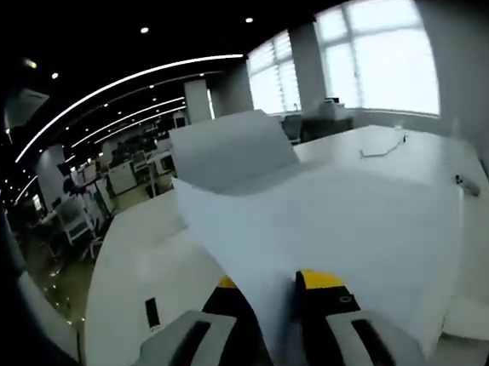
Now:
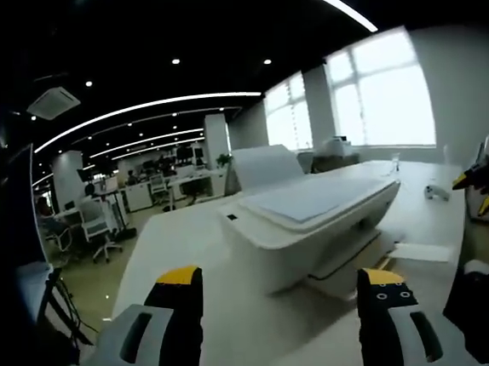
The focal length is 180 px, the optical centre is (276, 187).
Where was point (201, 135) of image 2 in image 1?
[183, 104]
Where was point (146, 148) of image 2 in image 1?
[127, 125]
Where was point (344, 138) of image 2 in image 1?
[337, 99]
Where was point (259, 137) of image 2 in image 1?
[243, 101]
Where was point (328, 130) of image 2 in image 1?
[318, 91]
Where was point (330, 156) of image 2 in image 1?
[321, 119]
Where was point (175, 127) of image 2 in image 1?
[154, 99]
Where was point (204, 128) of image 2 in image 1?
[185, 97]
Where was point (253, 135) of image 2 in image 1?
[237, 99]
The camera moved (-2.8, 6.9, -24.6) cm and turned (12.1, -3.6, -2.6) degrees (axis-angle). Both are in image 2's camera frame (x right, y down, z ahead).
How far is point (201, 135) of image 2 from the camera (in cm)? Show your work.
In image 1: (183, 104)
Lens distortion: too large to triangulate
Estimated depth ~ 544.1 cm
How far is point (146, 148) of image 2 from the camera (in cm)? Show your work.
In image 1: (127, 125)
Lens distortion: too large to triangulate
Estimated depth ~ 473.4 cm
